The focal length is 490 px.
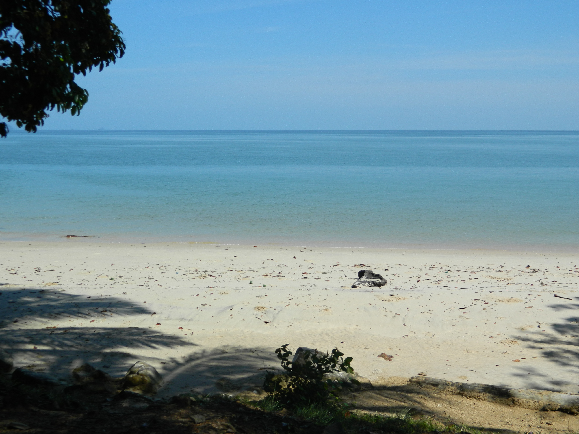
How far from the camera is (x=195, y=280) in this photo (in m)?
9.60

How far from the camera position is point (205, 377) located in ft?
17.0

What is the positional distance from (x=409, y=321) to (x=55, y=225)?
15536 mm

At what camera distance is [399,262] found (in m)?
11.9

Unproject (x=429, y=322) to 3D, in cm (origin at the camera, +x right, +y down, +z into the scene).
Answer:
(206, 156, 721)

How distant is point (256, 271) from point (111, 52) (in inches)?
242

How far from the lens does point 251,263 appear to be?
11.6 m

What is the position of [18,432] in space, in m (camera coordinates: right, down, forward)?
(-1.73, 1.38, 3.12)

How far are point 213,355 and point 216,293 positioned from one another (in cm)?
246

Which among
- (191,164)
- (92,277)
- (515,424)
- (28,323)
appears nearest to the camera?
(515,424)

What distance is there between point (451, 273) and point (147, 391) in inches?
302

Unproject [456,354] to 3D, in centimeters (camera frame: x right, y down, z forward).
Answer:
(212, 175, 621)

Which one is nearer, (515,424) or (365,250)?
(515,424)

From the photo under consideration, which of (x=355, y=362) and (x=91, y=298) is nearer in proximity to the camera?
(x=355, y=362)

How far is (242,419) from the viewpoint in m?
3.64

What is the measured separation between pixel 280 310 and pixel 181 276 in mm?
3307

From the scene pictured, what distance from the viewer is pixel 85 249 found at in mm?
13438

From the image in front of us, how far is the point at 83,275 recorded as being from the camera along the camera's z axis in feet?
32.4

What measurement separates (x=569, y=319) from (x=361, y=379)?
152 inches

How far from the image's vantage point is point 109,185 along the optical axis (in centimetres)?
3183

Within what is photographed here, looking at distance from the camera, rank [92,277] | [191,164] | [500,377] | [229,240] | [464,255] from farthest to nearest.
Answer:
1. [191,164]
2. [229,240]
3. [464,255]
4. [92,277]
5. [500,377]

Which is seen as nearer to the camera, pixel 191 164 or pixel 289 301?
pixel 289 301

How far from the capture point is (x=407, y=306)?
25.3ft
